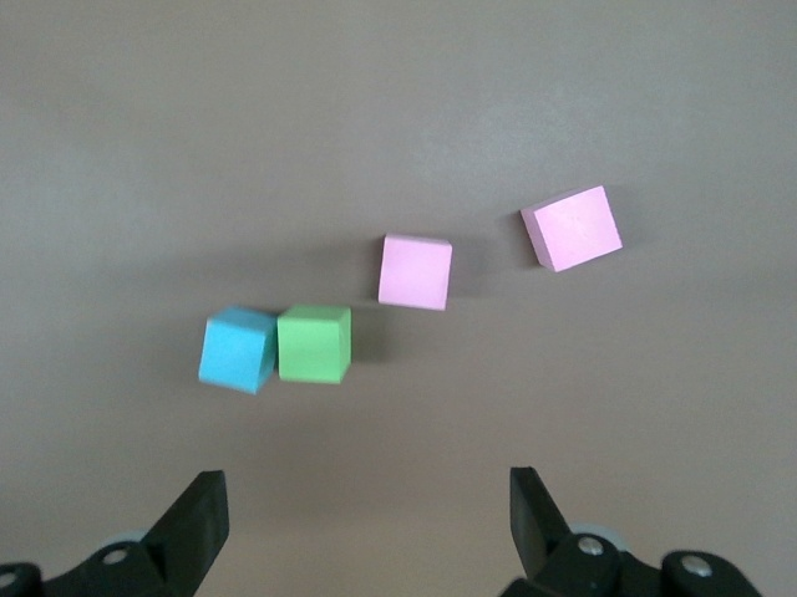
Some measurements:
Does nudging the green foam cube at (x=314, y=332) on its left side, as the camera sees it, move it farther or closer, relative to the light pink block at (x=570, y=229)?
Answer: Closer.
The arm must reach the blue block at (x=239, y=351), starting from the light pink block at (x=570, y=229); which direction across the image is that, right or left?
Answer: Left.
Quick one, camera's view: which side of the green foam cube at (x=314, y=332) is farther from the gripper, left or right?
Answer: Left.
